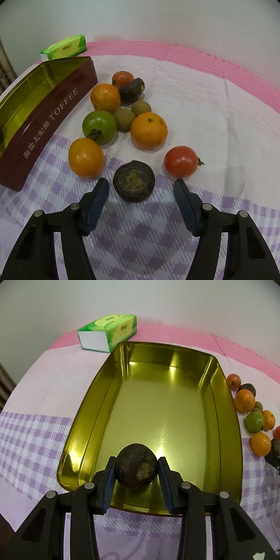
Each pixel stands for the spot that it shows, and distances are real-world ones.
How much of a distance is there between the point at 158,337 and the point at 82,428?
1.074 ft

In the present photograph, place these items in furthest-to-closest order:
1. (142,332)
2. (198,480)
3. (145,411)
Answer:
1. (142,332)
2. (145,411)
3. (198,480)

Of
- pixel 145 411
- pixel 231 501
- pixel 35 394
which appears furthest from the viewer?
pixel 35 394

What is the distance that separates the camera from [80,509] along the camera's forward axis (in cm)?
5.3

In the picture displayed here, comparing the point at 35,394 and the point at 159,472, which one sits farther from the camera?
the point at 35,394

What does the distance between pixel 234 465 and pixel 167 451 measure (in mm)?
85

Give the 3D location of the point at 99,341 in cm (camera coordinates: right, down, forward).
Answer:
(-9.0, -17.8, 25.4)

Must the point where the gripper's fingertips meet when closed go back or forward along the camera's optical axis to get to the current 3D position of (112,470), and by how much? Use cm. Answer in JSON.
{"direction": "back", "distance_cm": 3.0}

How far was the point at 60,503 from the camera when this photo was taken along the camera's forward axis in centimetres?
5.9

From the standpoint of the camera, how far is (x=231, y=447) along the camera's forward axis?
0.431 feet

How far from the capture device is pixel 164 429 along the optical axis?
17.3 cm

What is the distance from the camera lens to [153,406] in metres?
0.19

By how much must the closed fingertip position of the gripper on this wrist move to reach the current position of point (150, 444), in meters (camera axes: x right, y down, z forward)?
(0.016, -0.011, 0.034)

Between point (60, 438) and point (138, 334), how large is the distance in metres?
0.34

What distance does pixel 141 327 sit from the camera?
360mm

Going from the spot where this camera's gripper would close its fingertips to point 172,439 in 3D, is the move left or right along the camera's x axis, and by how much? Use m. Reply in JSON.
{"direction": "right", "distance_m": 0.044}

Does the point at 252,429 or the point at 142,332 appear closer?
the point at 252,429

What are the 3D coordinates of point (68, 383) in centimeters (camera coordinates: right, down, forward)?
(-13.7, -7.2, 22.4)

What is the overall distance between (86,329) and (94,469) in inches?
11.56

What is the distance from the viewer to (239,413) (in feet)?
0.62

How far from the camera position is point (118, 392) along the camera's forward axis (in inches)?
8.09

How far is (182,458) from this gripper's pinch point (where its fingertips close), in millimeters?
60

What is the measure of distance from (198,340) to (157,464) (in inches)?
15.06

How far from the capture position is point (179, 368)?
22.1 centimetres

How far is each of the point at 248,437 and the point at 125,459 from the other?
20.0cm

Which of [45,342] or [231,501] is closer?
[231,501]

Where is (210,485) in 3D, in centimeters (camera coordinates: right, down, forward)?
(8.7, 8.0, 13.3)
